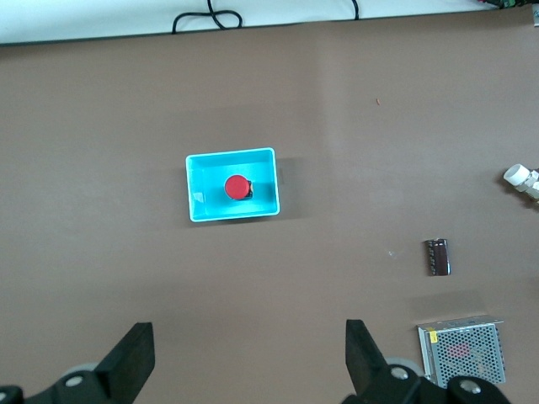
How far should the jaws open to grab the red button? Measure in mm. Digits only.
38

